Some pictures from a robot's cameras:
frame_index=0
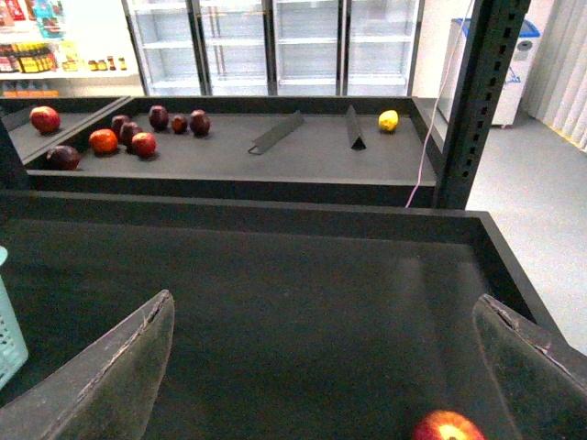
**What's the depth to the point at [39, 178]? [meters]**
0.959

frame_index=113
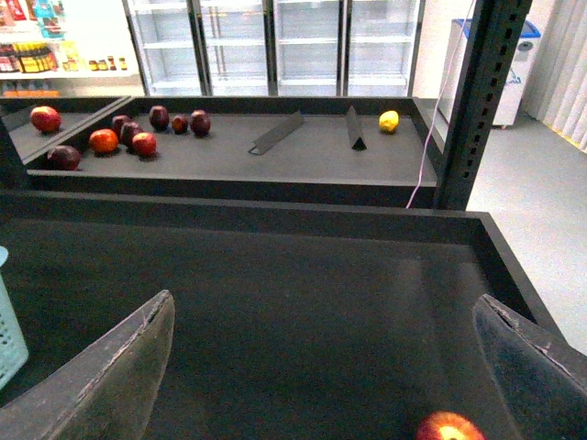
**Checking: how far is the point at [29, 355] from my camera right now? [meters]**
0.545

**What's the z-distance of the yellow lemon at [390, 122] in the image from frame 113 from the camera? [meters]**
1.257

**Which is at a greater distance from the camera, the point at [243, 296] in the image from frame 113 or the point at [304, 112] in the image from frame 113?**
point at [304, 112] in the image from frame 113

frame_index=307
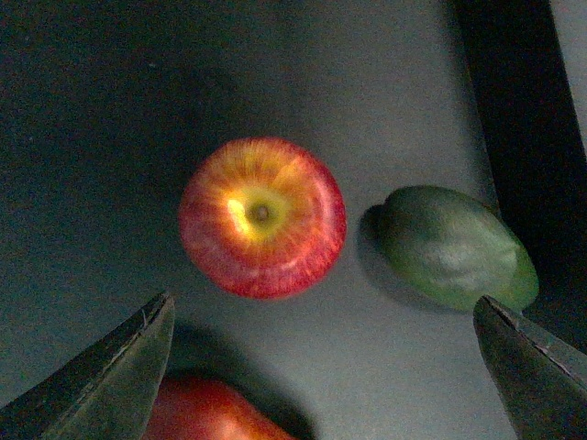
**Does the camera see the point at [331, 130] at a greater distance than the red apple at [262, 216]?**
yes

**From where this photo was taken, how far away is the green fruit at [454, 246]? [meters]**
0.179

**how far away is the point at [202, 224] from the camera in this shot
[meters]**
0.156

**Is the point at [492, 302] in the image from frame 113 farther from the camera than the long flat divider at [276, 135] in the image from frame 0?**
no

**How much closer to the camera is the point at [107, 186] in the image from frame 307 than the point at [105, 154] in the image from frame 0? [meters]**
0.990

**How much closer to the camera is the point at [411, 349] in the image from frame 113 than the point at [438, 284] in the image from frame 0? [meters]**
0.117

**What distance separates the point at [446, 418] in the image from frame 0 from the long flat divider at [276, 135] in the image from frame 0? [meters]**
1.028

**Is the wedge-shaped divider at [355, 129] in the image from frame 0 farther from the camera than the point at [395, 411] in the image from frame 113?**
yes

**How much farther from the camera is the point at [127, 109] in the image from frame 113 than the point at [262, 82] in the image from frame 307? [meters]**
1.240

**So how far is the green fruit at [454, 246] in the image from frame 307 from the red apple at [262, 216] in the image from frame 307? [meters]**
0.096

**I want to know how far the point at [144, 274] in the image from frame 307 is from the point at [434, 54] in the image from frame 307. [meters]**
0.230

